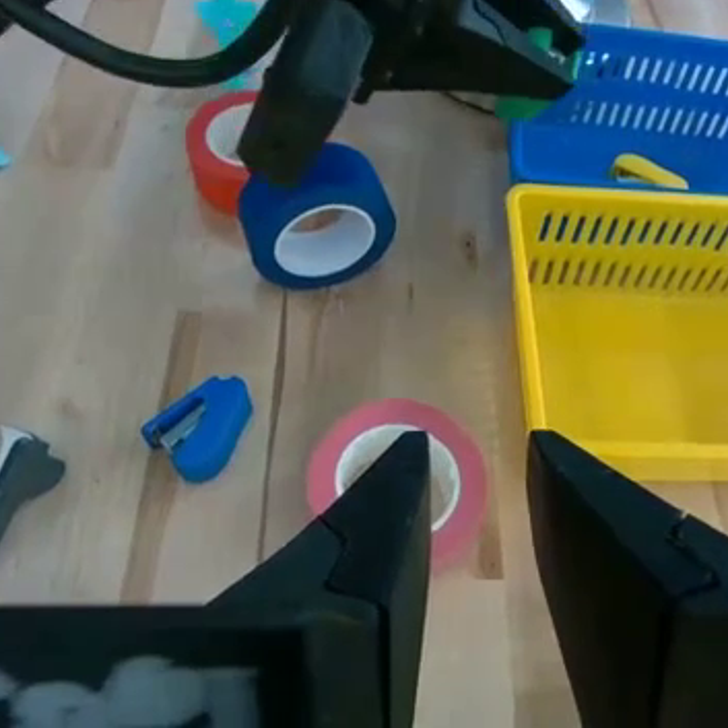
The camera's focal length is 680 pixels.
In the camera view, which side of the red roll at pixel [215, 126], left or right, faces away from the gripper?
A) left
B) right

A

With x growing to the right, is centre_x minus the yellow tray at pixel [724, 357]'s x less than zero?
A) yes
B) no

A

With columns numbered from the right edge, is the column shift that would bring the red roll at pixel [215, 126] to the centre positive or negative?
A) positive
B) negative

B

